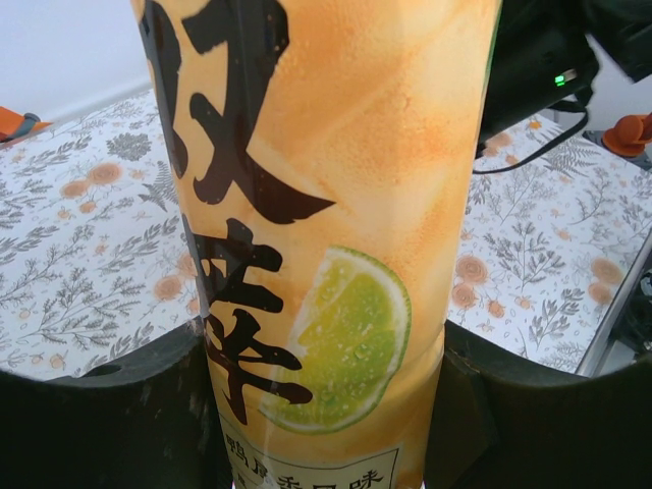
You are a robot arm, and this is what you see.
**If I drew a straight line from the surface at (271,278) to the amber bottle near (336,205), how long would it be?**
16 millimeters

**Which is the closer of the two, the surface at (592,172) or the surface at (420,370)?**
the surface at (420,370)

**Which is the more faraway one, the amber bottle near (336,205) or the surface at (422,459)?**
the surface at (422,459)

**The surface at (157,365) and the surface at (107,146): which is further from the camera?**
the surface at (107,146)

**how far is the surface at (420,370) from the surface at (299,444) in real life**
29 millimeters

**What's the camera depth reading for the surface at (299,444)?**
81 millimeters

**How far from the camera would you say the surface at (271,278) is?**
64 millimeters

**distance the surface at (107,146) and the surface at (422,459)**
591 millimeters

